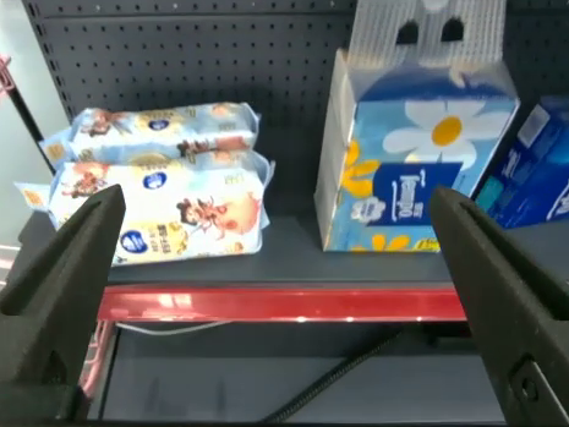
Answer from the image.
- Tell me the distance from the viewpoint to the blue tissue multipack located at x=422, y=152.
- It's 14.7 in away.
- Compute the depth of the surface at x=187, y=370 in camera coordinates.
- I'd say 30.4 in.
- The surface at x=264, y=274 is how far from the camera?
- Depth: 17.7 in.
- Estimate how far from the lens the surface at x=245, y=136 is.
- 18.3 in from the camera.
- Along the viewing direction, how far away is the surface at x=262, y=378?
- That's 30.5 in.
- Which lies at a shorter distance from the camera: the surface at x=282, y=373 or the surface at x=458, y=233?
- It's the surface at x=458, y=233.
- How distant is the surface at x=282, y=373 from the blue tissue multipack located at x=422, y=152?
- Best guess: 22.2 in.
